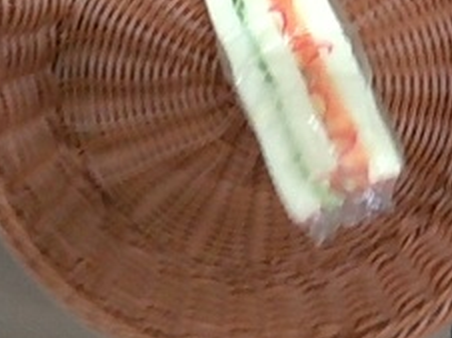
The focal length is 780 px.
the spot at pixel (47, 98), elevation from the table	1.6 cm.
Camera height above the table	40.9 cm.
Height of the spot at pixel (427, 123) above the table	1.6 cm.
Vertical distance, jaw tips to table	26.0 cm.
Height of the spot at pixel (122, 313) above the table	4.9 cm.
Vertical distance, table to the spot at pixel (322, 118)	11.7 cm.
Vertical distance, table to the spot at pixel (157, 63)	1.7 cm.
